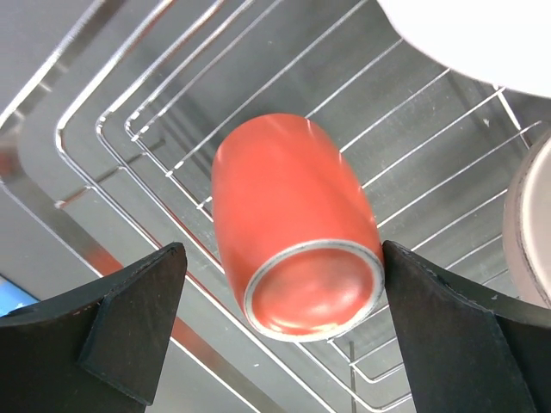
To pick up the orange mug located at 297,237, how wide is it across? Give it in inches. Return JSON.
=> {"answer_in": 2.6}
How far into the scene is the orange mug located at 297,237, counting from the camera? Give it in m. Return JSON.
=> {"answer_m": 0.118}
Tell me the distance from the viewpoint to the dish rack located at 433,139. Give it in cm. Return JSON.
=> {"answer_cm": 23.4}
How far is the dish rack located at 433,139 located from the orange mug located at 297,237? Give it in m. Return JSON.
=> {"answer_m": 0.164}
